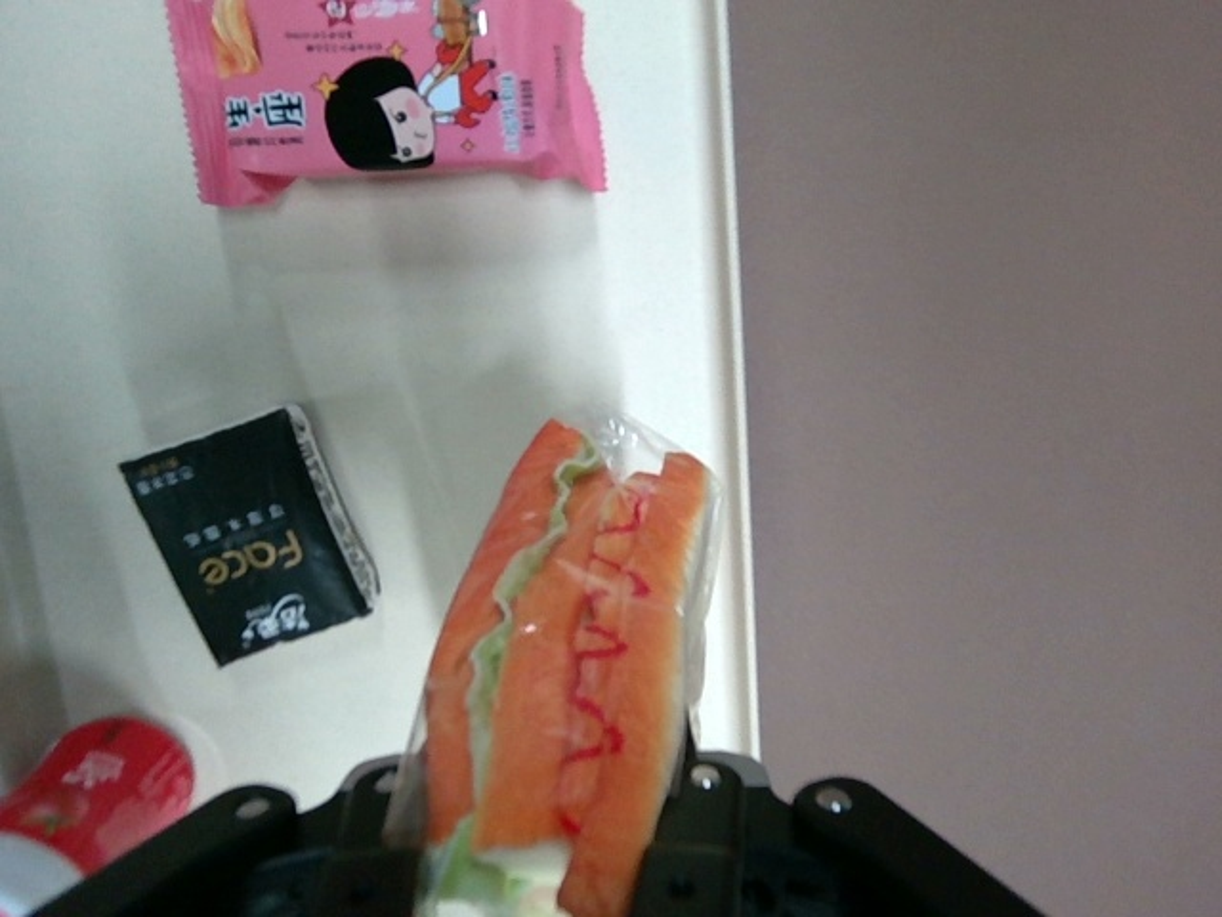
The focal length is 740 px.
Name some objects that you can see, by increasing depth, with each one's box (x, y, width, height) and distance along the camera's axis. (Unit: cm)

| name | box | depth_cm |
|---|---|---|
| pink snack package | [166, 0, 439, 206] | 20.2 |
| black snack packet | [118, 405, 260, 260] | 22.7 |
| red can | [0, 716, 195, 201] | 23.0 |

